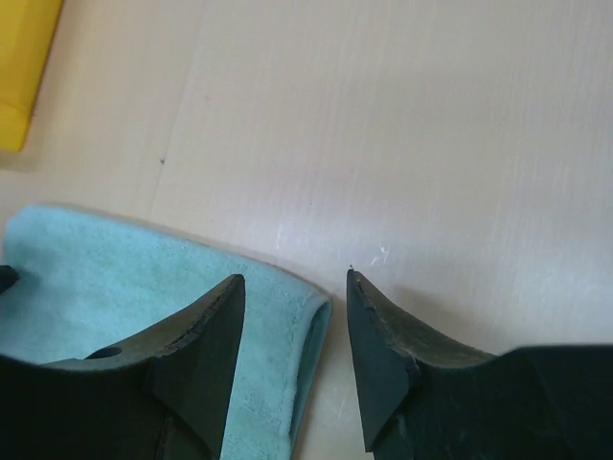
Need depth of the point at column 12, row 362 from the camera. 38 mm.
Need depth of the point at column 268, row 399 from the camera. 182 mm.
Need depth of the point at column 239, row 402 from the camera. 189 mm.
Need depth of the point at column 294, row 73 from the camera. 213 mm.
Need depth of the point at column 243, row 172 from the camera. 218 mm.
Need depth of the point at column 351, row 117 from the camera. 193 mm.
